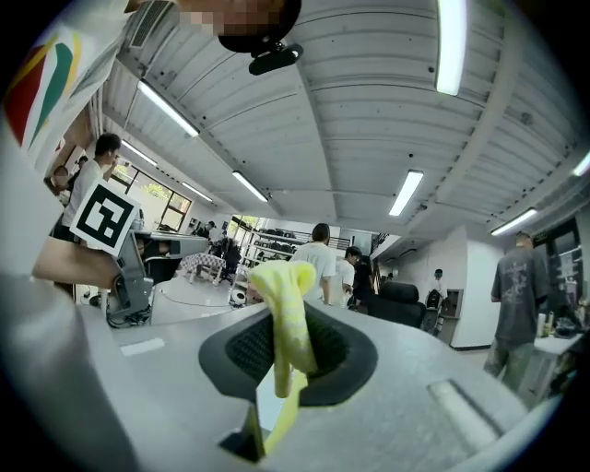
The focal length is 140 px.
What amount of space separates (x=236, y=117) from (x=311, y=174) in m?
1.636

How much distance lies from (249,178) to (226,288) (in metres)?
3.036

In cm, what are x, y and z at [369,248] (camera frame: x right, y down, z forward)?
(367.4, 77.5, 601.8)

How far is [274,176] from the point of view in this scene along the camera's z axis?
9.774 ft

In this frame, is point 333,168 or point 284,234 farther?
point 284,234

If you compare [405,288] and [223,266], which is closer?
[405,288]

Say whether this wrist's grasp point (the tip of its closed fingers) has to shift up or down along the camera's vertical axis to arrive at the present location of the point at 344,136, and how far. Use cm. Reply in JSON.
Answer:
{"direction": "up", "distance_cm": 133.9}

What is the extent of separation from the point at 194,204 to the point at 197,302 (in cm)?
424.1

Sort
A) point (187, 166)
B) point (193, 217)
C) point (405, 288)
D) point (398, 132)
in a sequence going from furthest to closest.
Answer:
point (193, 217)
point (187, 166)
point (398, 132)
point (405, 288)

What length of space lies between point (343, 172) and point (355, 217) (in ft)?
5.909

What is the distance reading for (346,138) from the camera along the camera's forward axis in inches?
63.89

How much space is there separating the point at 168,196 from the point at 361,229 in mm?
6915

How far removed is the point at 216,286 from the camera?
3396mm

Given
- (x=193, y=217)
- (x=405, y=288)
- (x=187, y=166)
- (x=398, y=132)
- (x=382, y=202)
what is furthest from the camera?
(x=193, y=217)

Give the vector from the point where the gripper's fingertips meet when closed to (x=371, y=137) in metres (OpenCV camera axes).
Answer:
(1.053, -1.282, 1.364)

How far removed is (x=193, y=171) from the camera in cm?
338.4

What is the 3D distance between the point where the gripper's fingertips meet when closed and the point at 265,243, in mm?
4314

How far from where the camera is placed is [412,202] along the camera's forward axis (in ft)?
7.484

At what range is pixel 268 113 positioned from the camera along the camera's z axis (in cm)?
154.7

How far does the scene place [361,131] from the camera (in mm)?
1437

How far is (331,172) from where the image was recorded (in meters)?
2.379

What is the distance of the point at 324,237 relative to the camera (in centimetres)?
134.6

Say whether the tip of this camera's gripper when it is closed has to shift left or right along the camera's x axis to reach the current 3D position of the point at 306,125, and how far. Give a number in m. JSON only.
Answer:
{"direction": "right", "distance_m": 0.220}

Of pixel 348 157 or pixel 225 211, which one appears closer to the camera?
pixel 348 157

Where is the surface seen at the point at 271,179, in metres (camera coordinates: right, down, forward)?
(-0.448, -1.222, 3.104)

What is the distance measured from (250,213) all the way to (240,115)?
3664 mm

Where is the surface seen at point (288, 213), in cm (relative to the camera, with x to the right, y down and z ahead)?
(-9.5, -63.6, 473.5)
